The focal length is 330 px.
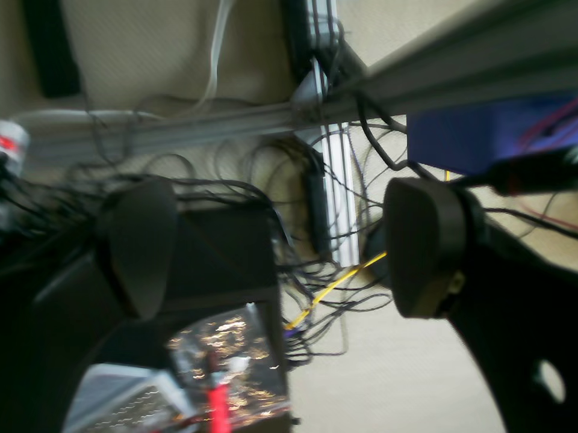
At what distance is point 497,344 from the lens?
0.065 meters

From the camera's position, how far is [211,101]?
690 millimetres

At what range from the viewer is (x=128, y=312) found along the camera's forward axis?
80mm

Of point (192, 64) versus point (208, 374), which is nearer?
point (208, 374)

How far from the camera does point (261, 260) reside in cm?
42.7

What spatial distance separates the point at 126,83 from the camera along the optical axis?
0.685 m

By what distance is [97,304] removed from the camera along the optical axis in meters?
0.071

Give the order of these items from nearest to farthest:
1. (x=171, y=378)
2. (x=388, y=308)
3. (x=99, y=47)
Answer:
(x=171, y=378) < (x=99, y=47) < (x=388, y=308)

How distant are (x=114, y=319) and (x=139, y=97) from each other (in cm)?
72.8

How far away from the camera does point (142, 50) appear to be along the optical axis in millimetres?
672

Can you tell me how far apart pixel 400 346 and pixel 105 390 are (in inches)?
33.64

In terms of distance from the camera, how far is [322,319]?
891 millimetres

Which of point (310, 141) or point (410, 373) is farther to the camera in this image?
point (410, 373)

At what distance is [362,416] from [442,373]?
0.285 m

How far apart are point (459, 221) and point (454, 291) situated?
16 mm

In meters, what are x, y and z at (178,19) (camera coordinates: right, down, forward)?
(-0.224, -0.400, 0.663)

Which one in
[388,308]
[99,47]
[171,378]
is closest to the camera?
[171,378]

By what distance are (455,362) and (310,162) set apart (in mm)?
791

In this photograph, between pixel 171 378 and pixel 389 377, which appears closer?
pixel 171 378

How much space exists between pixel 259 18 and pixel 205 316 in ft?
1.988

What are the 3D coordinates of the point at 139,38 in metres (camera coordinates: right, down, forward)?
(-0.306, -0.365, 0.667)

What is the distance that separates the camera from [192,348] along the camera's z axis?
0.342m

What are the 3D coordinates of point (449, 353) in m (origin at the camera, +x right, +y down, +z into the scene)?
(0.495, 0.425, 1.001)
